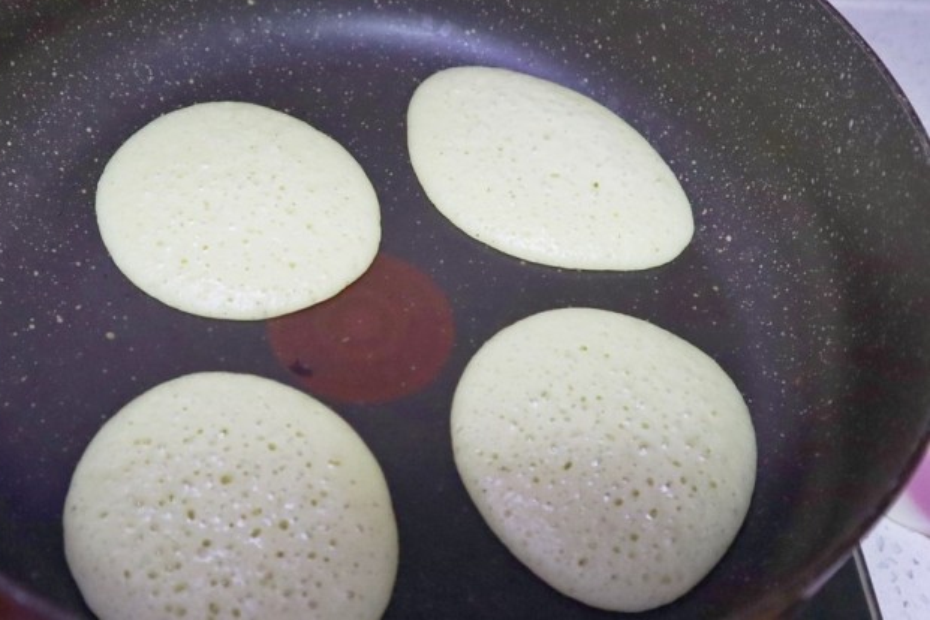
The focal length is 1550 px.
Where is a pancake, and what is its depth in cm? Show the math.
Pixel: (604, 456)
Edges: (484, 345), (718, 560)
Apparent size = √((718 − 484)² + (560 − 345)²) = 318 px
True size ≈ 8.5 cm
Depth = focal length × true size / apparent size = 1550 × 8.5 / 318 = 41.4 cm
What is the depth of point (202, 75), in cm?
48.7
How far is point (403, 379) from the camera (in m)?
0.429
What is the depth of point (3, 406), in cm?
41.6
